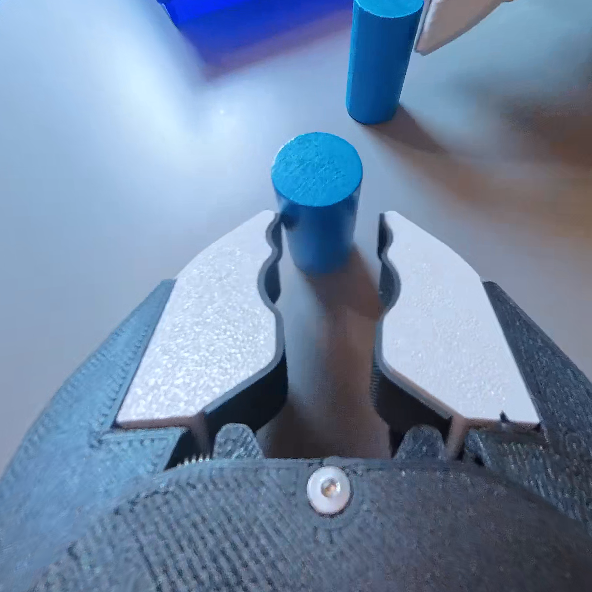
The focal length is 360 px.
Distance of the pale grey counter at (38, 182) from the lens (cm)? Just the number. 19.0
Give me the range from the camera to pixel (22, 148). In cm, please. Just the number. 19.8
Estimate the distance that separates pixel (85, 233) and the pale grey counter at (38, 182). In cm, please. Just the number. 4.3
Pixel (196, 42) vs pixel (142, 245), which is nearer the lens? pixel (142, 245)
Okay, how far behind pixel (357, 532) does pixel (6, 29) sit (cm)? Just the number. 17.8
